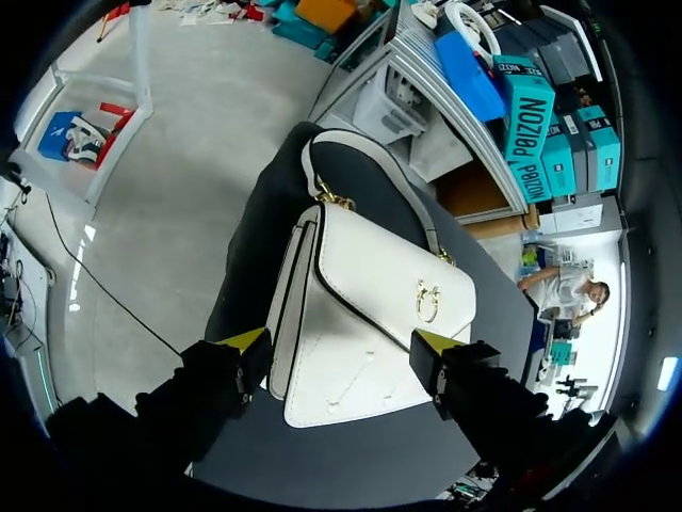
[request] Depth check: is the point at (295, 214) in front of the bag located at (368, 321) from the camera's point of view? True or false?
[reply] false
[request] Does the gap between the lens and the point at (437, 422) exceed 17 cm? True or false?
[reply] true
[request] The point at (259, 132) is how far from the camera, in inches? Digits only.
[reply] 36.1
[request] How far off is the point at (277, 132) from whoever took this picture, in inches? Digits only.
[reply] 38.1
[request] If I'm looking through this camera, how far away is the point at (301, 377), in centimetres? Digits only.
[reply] 10.3
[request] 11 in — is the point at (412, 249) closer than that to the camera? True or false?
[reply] true
